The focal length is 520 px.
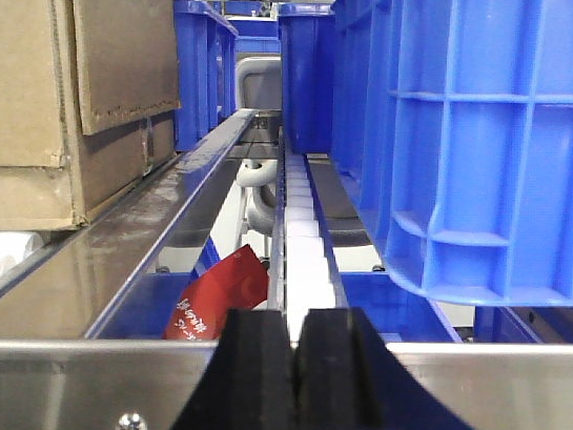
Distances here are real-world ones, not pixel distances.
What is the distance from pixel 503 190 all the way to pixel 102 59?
0.25 meters

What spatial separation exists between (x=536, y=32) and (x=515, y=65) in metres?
0.01

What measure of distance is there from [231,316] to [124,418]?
82mm

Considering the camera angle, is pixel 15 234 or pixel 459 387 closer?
pixel 459 387

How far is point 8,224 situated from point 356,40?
262 millimetres

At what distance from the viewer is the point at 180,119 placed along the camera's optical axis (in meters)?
0.59

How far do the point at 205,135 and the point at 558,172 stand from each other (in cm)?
49.4

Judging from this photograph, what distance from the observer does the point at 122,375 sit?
16.9 cm

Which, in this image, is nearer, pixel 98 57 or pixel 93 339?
pixel 93 339

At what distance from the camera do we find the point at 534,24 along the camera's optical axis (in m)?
0.19

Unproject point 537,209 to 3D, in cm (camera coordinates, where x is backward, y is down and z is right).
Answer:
(-21.6, -0.2, 10.4)

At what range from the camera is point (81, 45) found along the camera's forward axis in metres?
0.29

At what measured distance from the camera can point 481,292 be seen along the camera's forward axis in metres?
0.22

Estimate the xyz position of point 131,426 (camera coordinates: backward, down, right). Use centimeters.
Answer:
(-16.5, 6.6, -4.8)

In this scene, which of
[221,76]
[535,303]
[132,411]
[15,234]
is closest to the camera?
[132,411]

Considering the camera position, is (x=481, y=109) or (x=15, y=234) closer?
(x=481, y=109)

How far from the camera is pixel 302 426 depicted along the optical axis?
7.8 cm

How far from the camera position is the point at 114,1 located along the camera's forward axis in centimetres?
34.6

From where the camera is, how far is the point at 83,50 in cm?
29.4

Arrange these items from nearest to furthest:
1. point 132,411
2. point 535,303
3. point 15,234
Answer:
point 132,411 → point 535,303 → point 15,234

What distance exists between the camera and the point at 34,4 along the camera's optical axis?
27.1cm

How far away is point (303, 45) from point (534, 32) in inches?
16.31

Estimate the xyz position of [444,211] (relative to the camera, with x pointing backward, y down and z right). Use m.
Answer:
(-0.219, -0.001, 0.067)
